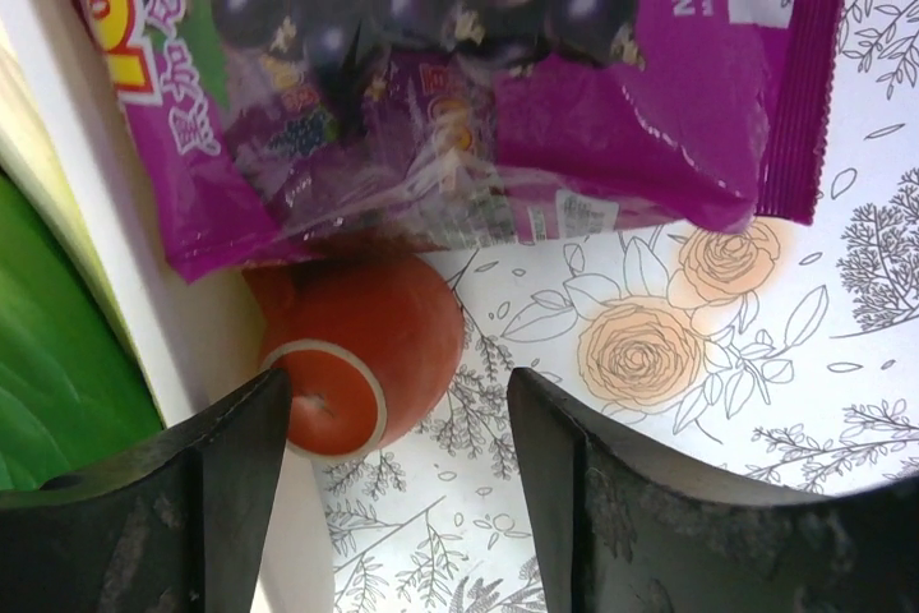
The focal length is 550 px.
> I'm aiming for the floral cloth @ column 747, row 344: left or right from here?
Relative to the end effector, the floral cloth @ column 747, row 344 falls on the right.
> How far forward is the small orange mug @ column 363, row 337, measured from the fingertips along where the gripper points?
For the fingertips to be even with the small orange mug @ column 363, row 337, the arm must advance 7 mm.
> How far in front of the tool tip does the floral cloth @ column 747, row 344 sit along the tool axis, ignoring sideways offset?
Only counting the approach direction, the floral cloth @ column 747, row 344 is forward of the fingertip plane by 22 mm.
